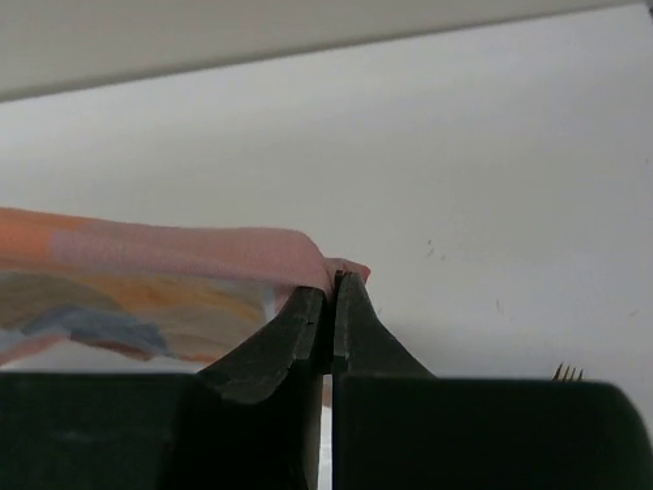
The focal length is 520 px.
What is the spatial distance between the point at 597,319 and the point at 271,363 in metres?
0.468

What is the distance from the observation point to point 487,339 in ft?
1.590

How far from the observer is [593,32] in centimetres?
58.3

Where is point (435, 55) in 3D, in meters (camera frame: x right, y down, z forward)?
(0.135, -0.235, 0.620)

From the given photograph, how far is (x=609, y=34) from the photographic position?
0.577 metres

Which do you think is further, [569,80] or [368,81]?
[368,81]

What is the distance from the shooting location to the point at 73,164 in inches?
26.73

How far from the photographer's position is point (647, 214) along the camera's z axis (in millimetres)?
493

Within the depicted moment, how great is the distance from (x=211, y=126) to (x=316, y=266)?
0.555m

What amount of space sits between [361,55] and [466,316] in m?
0.356

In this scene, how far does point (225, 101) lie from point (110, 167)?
0.552 ft

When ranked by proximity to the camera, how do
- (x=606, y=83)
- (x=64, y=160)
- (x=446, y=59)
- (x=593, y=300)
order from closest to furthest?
1. (x=593, y=300)
2. (x=606, y=83)
3. (x=446, y=59)
4. (x=64, y=160)

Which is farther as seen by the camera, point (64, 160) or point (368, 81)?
point (64, 160)

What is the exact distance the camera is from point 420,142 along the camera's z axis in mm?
578

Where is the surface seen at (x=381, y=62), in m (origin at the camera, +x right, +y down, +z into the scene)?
(0.069, -0.230, 0.633)

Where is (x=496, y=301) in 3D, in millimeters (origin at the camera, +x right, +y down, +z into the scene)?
(166, 55, 495)

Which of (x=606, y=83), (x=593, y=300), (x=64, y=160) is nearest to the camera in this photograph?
(x=593, y=300)

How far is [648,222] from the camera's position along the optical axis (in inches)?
19.29

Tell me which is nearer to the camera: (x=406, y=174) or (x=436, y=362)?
(x=436, y=362)

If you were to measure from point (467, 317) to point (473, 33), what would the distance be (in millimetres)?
360

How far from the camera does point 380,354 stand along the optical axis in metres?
0.088

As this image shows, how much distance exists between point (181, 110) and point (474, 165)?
0.383m

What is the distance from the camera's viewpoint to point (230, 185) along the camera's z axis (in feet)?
1.996
